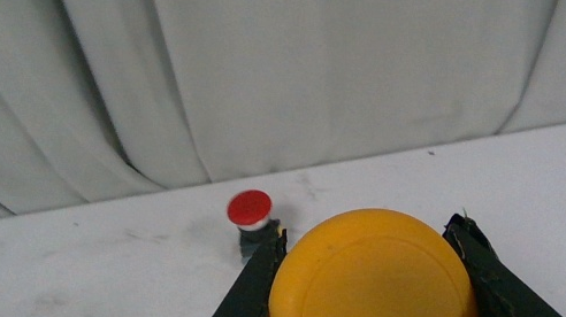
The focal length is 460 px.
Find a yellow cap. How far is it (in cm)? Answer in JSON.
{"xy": [374, 316], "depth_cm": 7.4}
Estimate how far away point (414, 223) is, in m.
0.081
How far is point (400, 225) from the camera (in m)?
0.080
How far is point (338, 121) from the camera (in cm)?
46.5
